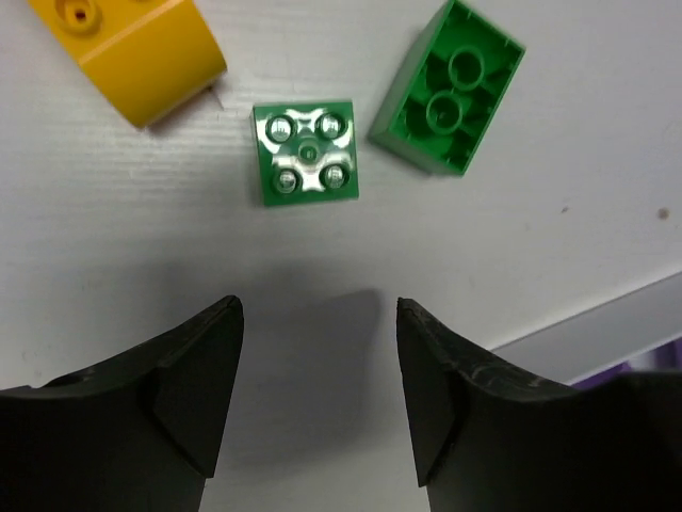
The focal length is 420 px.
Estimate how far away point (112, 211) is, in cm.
14.0
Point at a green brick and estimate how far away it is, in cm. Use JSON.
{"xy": [306, 139], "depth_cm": 13.1}
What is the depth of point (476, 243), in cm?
17.4
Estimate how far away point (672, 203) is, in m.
0.19
